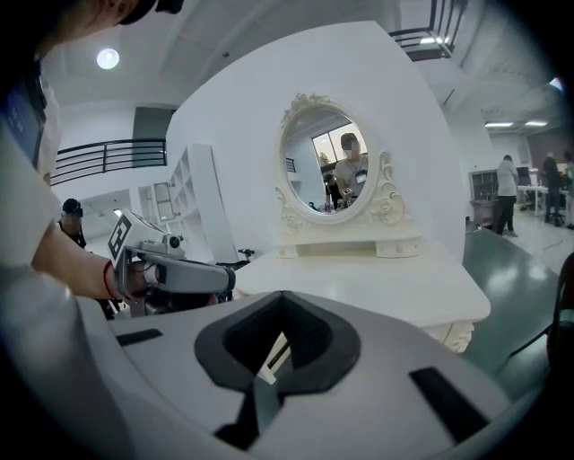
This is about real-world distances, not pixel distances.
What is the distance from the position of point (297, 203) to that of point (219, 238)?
35.12 inches

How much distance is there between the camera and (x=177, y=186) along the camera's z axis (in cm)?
146.6

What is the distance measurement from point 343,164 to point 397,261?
48.6 cm

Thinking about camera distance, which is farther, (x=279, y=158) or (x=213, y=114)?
(x=213, y=114)

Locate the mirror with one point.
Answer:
(339, 163)

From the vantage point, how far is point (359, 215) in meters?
0.587

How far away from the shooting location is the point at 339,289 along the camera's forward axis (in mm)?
384

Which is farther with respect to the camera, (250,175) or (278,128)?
(250,175)

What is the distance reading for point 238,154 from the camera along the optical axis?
99.4 cm

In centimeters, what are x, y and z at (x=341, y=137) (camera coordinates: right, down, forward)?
(27.2, -43.7, 55.6)

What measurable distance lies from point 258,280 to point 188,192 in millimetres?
1256

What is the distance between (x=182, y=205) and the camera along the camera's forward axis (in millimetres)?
1501

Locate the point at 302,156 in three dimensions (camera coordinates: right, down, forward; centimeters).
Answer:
(9.9, -39.7, 70.6)

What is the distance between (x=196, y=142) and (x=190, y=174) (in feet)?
2.339

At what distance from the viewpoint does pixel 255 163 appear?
0.906 m

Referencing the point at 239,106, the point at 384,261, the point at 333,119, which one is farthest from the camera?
the point at 239,106

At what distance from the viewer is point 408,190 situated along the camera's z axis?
43.5 centimetres

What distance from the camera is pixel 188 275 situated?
0.104 metres
